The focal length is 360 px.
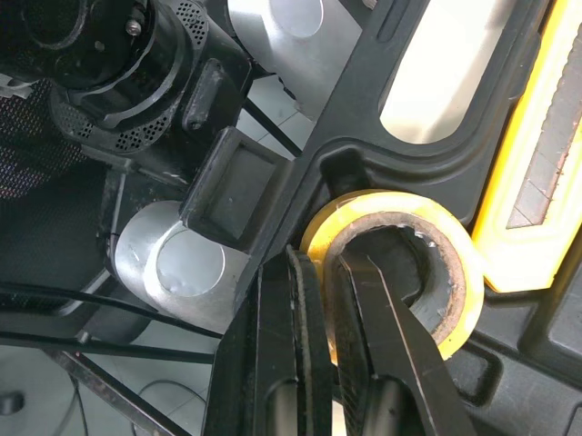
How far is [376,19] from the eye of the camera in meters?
0.113

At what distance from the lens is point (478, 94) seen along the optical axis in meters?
0.110

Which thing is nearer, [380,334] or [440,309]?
[380,334]

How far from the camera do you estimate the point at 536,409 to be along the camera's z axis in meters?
0.100

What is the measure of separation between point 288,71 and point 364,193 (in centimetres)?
27.0

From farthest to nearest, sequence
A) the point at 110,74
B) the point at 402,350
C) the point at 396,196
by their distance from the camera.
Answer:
1. the point at 110,74
2. the point at 396,196
3. the point at 402,350

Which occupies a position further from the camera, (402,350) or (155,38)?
(155,38)

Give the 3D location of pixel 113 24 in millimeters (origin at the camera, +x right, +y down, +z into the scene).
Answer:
(-76, -82, 153)

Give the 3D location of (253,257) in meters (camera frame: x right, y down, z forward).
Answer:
(-0.012, 0.013, 0.112)

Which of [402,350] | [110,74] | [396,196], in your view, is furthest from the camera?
[110,74]

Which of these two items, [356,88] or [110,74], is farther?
[110,74]

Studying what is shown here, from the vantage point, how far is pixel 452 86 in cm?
11.8

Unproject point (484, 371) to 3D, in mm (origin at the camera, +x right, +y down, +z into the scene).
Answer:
(57, 46, 106)

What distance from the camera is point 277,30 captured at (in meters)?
0.298

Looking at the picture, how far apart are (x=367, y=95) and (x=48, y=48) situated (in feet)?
0.399

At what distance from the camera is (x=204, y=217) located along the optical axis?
0.137 m

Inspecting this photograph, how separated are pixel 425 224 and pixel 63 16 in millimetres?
147

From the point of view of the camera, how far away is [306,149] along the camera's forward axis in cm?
10.9

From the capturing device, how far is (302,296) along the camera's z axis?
0.072 metres

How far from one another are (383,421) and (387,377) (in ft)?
0.034

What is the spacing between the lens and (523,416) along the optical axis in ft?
0.329

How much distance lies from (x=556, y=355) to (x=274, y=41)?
29.1 centimetres
